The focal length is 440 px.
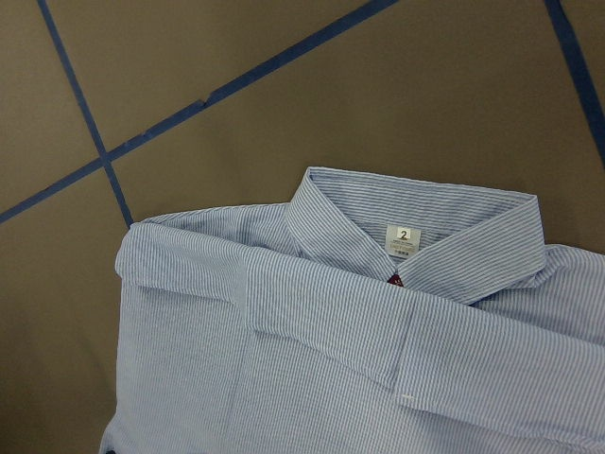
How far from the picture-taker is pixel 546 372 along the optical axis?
28.9 centimetres

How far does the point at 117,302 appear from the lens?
17.54 inches

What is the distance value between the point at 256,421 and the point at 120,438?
166 mm

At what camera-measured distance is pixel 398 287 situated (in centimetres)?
33.0

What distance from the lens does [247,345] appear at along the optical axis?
1.255ft

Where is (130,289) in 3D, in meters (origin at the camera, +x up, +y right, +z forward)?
(-0.062, -0.167, 0.423)

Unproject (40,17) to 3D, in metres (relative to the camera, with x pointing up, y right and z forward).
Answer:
(0.203, -0.258, 0.425)

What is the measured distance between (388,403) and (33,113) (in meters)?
0.44

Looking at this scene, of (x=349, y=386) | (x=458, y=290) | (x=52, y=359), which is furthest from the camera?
(x=52, y=359)

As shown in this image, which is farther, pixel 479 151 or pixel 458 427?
pixel 458 427

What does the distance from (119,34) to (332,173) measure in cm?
23.7

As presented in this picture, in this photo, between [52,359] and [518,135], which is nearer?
[518,135]

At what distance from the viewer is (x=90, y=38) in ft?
1.33

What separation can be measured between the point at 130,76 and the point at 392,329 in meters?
0.32

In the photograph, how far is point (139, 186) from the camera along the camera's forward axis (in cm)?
41.3

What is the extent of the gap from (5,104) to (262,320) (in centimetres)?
36.1

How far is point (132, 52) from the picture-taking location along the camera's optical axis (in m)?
0.39

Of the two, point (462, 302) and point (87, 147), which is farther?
point (87, 147)

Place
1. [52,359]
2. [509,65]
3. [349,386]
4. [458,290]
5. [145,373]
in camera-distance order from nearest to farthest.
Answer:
[509,65] → [458,290] → [349,386] → [145,373] → [52,359]

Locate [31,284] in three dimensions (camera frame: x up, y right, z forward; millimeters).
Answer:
(-66, -304, 488)

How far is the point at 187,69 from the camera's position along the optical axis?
14.72 inches

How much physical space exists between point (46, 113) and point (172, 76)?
0.16 metres

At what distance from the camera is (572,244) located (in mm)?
295
